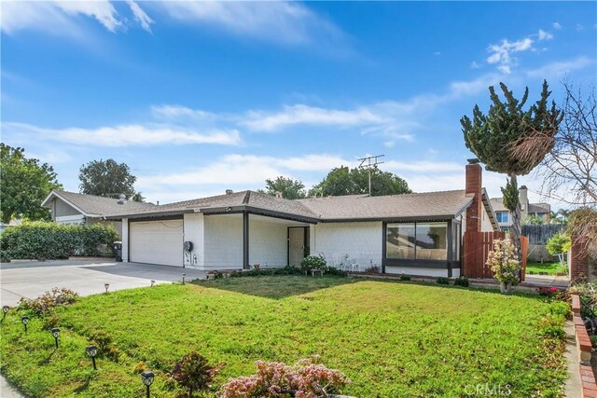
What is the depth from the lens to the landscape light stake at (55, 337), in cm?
520.5
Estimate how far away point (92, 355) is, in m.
4.434
